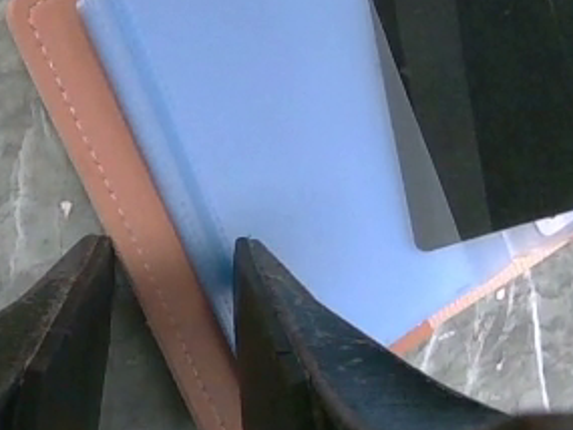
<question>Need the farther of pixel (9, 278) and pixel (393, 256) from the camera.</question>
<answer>pixel (393, 256)</answer>
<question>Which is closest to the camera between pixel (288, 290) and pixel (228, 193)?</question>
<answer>pixel (288, 290)</answer>
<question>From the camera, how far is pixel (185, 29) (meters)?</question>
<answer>0.144</answer>
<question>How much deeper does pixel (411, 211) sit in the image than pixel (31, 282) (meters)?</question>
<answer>0.029</answer>
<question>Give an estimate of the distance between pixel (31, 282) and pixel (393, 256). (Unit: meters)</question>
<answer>0.076</answer>
